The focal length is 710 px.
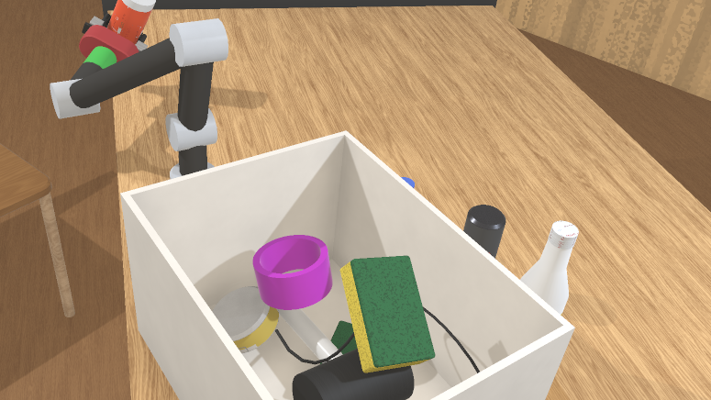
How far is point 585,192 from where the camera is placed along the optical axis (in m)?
1.268

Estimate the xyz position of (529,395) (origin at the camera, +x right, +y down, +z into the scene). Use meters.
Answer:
(0.178, 0.200, 0.718)

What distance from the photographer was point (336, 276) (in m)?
1.026

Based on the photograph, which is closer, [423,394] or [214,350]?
[214,350]

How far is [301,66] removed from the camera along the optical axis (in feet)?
5.075

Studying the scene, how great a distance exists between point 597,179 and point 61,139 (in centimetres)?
211.0

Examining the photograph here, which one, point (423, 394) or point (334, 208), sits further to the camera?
point (334, 208)

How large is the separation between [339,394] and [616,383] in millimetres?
430

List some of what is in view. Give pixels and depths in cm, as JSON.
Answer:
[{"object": "bottle", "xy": [132, 11], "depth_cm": 124.2}, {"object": "sponge", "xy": [386, 313], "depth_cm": 70.8}, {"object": "can", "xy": [246, 317], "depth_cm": 87.5}]

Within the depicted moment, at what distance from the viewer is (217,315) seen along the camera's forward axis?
89.7cm

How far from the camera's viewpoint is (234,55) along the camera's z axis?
5.106 feet

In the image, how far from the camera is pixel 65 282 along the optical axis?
76.64 inches

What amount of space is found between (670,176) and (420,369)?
72.5cm

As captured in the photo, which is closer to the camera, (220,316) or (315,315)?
(220,316)

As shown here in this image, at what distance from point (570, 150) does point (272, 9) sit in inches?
32.70

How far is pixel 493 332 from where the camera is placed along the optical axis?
783 millimetres

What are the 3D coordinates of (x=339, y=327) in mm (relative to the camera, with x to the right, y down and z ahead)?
(-20, 163, 906)

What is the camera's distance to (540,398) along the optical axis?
29.25 inches
